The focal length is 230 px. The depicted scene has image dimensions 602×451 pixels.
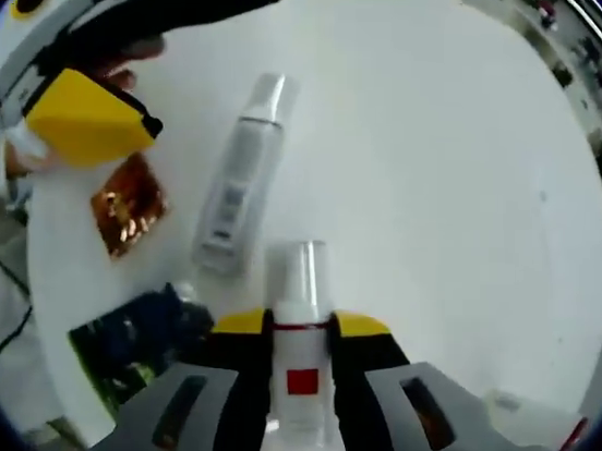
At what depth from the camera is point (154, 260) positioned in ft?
0.419

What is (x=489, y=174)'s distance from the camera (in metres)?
0.150

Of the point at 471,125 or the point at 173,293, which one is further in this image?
the point at 471,125

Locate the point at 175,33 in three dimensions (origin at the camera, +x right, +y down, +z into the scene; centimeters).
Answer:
(-14.9, -22.0, 16.7)

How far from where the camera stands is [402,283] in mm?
133

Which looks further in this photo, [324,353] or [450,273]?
[450,273]

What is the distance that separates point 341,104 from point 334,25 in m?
0.120

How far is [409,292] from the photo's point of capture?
13.2 cm

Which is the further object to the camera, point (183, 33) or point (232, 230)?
point (183, 33)

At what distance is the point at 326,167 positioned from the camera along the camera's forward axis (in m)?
0.143

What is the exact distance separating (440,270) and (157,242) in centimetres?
18.8

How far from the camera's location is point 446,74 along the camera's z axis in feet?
0.553

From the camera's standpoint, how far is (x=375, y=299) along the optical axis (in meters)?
0.131

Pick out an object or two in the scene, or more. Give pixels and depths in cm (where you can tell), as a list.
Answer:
- clear cap (303, 272)
- dark green packet (131, 333): 11.5 cm
- amber foil sachet (128, 204): 13.0 cm
- red label (302, 381): 9.4 cm

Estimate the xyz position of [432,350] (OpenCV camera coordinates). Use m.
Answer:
(0.091, 0.089, 0.126)

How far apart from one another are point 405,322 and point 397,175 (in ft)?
0.322

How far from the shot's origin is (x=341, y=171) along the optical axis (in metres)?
0.143

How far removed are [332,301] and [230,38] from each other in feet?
0.803
